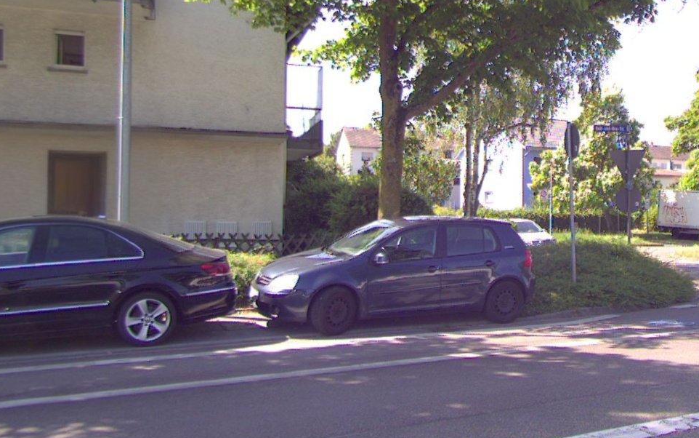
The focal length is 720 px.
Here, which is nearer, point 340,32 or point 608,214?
point 340,32

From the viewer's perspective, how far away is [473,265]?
10.1 m

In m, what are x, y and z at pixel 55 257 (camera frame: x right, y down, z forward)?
(-3.17, 0.40, 8.73)

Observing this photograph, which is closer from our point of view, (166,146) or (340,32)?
(340,32)

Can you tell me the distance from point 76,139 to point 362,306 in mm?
10986

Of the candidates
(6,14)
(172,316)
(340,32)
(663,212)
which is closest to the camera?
(172,316)

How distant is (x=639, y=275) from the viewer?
1248 centimetres

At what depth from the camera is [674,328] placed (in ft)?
27.9

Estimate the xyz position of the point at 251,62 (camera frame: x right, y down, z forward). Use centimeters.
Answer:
(-241, -383, 1887)

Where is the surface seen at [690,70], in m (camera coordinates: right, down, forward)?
(13.57, -5.72, 26.57)

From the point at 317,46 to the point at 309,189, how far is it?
4.58m

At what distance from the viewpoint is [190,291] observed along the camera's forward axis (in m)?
9.17

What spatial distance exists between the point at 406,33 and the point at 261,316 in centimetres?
623

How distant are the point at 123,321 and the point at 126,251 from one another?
0.80 metres

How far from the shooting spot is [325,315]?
9.61 meters

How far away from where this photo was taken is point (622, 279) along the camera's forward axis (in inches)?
460

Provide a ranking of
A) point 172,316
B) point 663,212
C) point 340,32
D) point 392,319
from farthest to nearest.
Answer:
point 663,212 > point 340,32 > point 392,319 > point 172,316

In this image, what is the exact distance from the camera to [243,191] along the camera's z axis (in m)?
18.9

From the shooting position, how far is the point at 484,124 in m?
22.2

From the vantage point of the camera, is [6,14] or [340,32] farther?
[6,14]

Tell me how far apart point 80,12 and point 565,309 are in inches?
526

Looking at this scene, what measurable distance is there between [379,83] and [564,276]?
15.5 ft

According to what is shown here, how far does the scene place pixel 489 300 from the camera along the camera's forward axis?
407 inches
